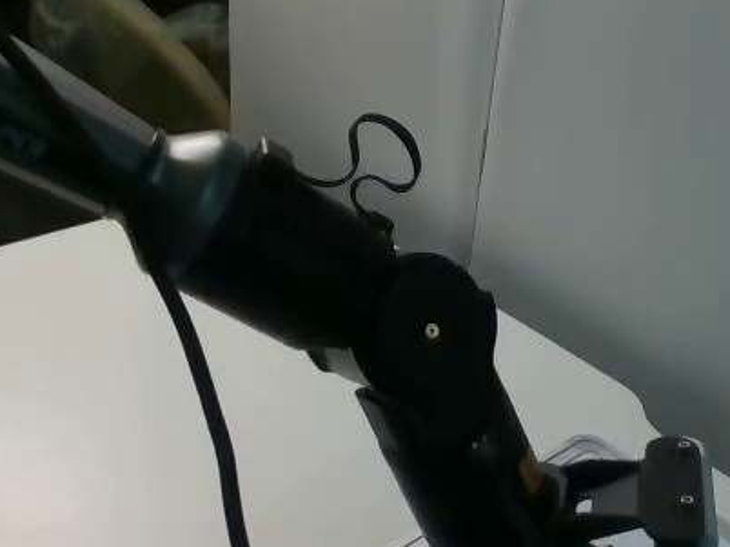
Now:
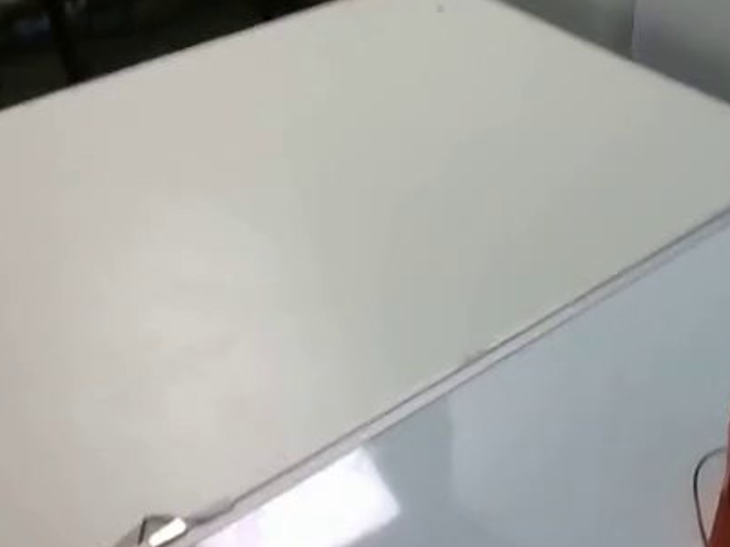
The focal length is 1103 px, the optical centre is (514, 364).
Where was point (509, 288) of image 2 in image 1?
[327, 532]
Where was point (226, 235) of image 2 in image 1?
[35, 459]
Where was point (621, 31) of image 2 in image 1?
[461, 258]
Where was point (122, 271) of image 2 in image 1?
out of view
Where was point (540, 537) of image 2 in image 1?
out of view
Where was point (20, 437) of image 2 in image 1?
out of view
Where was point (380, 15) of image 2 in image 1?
hidden
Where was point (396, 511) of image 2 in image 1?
out of view
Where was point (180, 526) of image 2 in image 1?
out of view
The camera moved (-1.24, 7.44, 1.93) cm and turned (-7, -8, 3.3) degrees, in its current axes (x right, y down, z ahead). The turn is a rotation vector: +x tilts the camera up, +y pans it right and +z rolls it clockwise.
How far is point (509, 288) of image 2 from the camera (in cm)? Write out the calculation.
In image 1: (327, 532)
Lens distortion: small
Corrected for the turn = (327, 532) rotated by (7, 8, -3.3) degrees = (490, 400)
Shift in y = 400 − 288 = 112 px
Pixels from centre = 400 − 364 = 36 px
Depth = (focal length × move down − pixels from centre × move ahead) / shift = (1103 × 7.44 − 36 × 1.93) / 112 = (8206.32 − 69.48) / 112 = 8136.84 / 112 = 72.7 cm
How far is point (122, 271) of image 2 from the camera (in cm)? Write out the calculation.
In image 1: out of view, so can't triangulate
Estimated depth ≈ 74.1 cm
